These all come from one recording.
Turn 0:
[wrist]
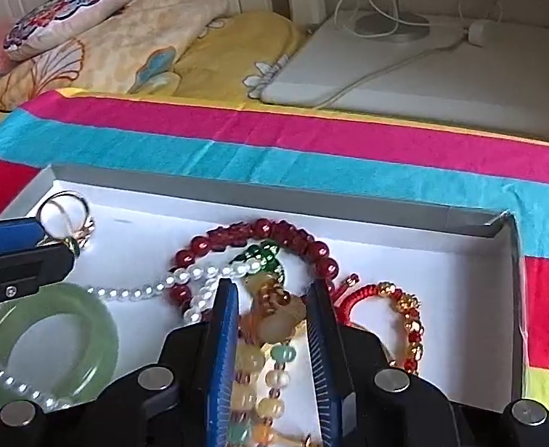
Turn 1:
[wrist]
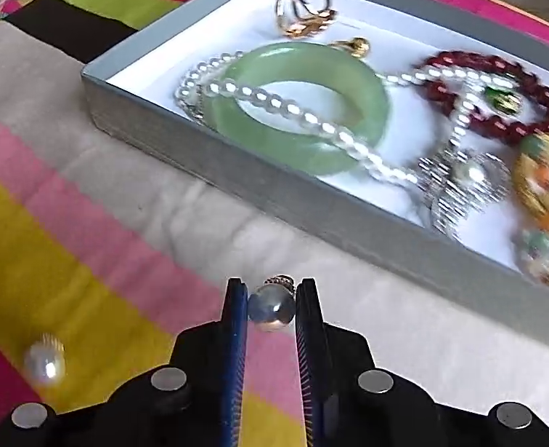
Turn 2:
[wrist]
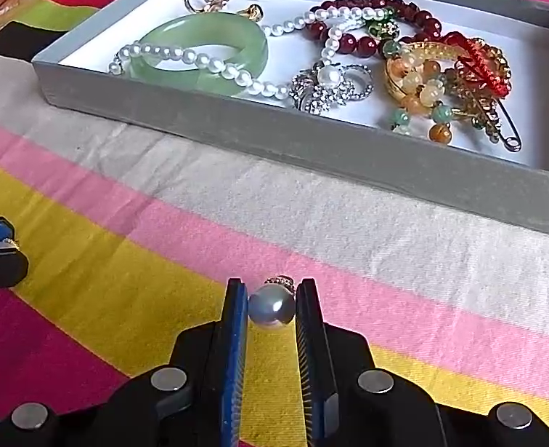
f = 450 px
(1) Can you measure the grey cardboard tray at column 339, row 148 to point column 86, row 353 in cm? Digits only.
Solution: 12.0
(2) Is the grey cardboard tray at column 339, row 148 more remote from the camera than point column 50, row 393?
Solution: Yes
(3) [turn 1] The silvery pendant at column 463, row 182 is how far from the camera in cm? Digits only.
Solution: 16.7
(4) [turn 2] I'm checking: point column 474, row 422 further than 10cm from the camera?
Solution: No
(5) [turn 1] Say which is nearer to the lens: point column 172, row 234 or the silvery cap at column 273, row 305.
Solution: silvery cap at column 273, row 305
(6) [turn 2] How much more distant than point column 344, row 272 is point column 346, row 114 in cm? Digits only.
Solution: 5.2
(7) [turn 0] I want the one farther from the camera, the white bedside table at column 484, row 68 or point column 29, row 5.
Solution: point column 29, row 5
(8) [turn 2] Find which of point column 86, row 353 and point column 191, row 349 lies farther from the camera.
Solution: point column 86, row 353
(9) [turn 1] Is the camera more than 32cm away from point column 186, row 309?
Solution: No
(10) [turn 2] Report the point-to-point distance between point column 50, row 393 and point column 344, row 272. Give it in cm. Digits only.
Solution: 11.2
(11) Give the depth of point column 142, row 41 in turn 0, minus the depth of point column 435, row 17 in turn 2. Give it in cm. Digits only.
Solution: 52.1
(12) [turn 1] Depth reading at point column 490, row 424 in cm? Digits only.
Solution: 6.6
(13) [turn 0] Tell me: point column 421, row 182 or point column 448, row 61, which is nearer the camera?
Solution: point column 421, row 182
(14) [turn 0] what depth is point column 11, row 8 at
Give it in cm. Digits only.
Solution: 125.3
